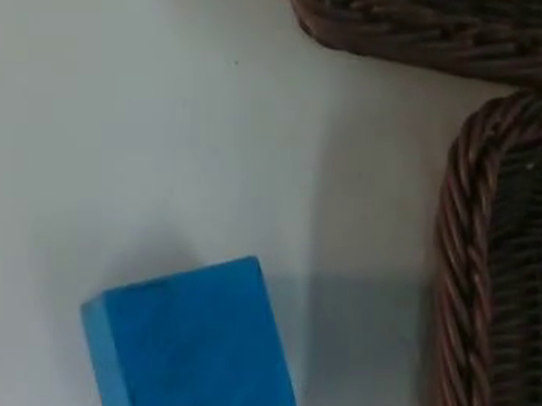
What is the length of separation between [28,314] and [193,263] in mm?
59

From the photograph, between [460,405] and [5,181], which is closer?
[460,405]

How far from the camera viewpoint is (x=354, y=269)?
35.0 cm

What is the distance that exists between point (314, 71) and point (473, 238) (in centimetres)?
10.0

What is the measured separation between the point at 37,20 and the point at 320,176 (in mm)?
116

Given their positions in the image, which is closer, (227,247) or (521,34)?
(521,34)

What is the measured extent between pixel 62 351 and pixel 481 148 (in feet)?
0.493

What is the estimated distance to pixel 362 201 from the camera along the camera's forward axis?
0.356 m

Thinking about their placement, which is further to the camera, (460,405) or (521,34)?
(521,34)

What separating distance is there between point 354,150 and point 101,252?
10.5cm

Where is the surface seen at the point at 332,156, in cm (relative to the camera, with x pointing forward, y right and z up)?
(35.6, 2.3, 1.7)

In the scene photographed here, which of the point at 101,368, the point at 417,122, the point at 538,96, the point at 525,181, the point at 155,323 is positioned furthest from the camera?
the point at 417,122

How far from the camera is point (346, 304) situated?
1.134 feet

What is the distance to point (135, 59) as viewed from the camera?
0.338m

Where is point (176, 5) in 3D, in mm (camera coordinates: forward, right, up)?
(348, -35, 73)

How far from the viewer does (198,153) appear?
33.8 centimetres

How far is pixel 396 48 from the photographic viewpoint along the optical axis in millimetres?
298

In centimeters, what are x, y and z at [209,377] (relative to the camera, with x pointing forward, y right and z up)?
(27.4, -1.8, -5.1)

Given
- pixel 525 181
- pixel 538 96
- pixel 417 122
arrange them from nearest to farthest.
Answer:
pixel 538 96
pixel 525 181
pixel 417 122

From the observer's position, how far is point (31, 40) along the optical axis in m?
0.326

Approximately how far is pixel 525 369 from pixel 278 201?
4.29 inches

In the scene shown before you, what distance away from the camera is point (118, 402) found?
281 mm

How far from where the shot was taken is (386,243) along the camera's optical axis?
0.356 m
